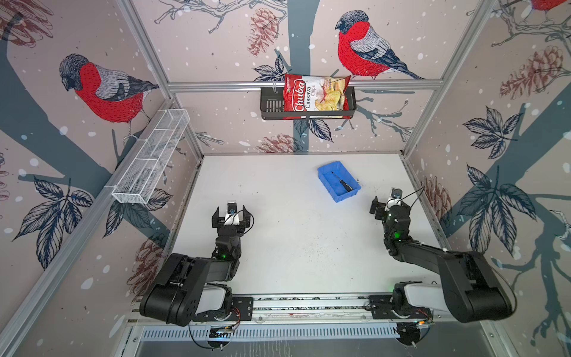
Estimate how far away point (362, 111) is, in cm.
108.2
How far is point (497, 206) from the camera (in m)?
0.713
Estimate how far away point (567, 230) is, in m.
0.533
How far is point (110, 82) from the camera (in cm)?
68.5
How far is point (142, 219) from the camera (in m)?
0.819
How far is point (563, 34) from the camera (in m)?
0.526
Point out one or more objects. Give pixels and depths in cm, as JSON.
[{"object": "black yellow handled screwdriver", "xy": [348, 188], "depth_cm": 105.3}, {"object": "white wire mesh basket", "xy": [136, 186], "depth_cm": 70.8}, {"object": "red cassava chips bag", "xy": [301, 92], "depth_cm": 89.1}, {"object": "blue plastic bin", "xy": [330, 175], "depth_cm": 112.6}]
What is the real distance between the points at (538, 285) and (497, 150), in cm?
40.0
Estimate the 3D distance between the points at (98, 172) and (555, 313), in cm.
133.8
